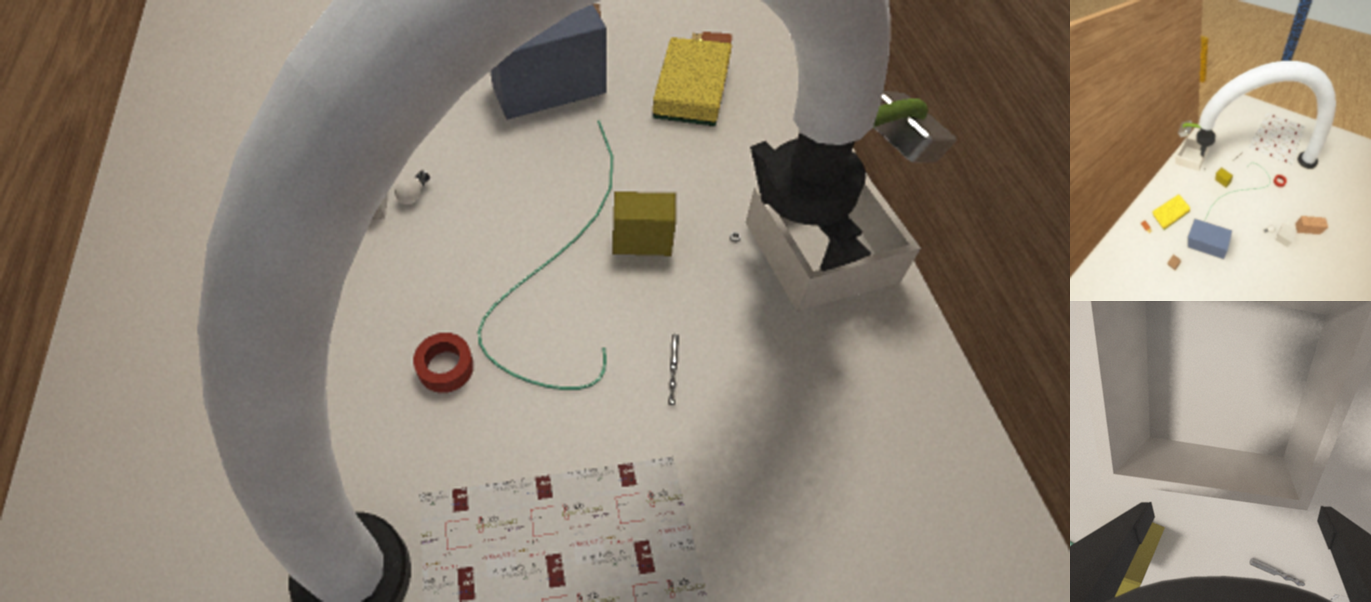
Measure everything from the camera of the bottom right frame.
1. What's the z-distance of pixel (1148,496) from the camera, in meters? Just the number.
0.187
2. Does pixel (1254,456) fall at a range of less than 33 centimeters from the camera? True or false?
true
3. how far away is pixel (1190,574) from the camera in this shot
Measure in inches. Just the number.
9.2
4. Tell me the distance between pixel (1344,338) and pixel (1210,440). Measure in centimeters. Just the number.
9.9
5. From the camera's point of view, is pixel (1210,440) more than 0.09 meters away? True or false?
true
